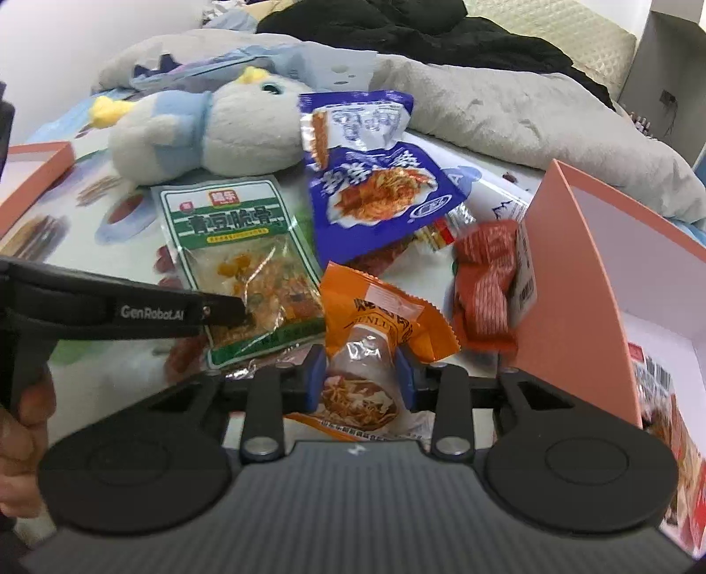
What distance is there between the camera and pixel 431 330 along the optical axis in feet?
0.455

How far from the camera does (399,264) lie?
27.0 cm

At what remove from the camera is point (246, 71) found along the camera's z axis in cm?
27.0

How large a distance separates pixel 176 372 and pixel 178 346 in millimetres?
19

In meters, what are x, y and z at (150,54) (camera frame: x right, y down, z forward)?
(-0.283, -0.299, 0.304)

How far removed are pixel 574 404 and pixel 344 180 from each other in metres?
0.232

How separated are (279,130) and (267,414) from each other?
0.847ft

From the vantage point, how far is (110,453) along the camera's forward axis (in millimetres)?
43

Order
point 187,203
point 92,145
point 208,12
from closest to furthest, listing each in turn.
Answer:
point 187,203 < point 92,145 < point 208,12

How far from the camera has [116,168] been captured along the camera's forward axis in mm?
257

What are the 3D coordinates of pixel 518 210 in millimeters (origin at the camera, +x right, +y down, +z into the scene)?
(144, -57, 267)

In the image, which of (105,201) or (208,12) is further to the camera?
(208,12)

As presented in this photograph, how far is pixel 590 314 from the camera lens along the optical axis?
122mm

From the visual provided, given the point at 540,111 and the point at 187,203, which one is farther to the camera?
the point at 540,111

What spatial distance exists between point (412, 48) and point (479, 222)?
1.318 ft

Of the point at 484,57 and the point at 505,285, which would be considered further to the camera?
the point at 484,57

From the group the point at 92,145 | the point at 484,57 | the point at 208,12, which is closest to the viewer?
the point at 92,145

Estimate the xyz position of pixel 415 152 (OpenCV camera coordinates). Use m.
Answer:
(0.050, -0.107, 0.272)

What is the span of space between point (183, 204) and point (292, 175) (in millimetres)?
150

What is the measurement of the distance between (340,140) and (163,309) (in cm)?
21.3

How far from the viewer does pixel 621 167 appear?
0.379 meters

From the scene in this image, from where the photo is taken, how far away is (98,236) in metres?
0.240

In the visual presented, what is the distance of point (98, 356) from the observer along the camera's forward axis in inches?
6.68
